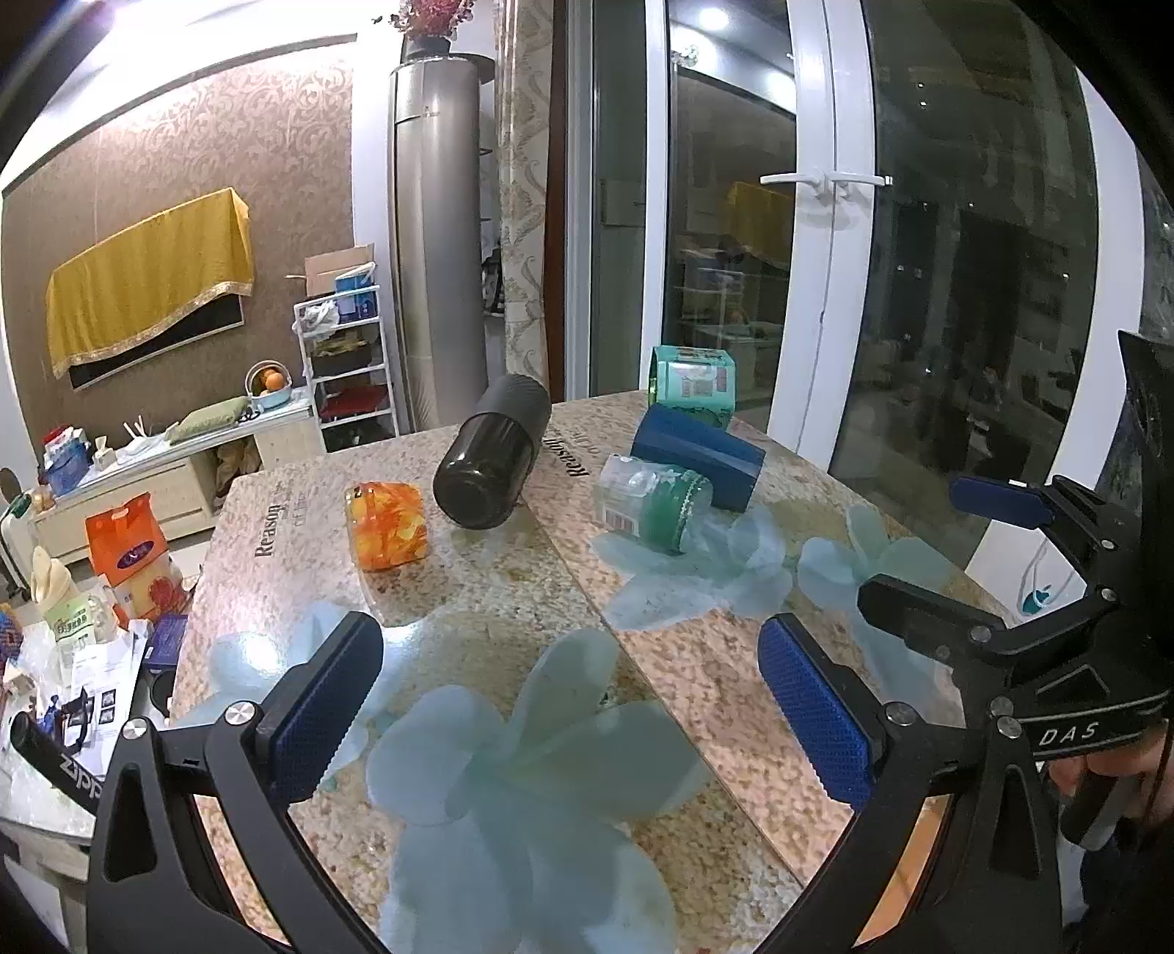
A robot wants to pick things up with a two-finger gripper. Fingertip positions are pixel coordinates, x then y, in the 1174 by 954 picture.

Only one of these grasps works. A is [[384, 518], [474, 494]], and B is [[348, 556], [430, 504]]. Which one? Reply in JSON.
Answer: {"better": "B", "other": "finger_hits_object"}

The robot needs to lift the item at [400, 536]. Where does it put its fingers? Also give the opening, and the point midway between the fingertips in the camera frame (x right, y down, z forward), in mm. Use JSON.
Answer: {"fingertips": [[333, 545], [441, 509]], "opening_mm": 88, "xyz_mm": [-143, 28, 315]}

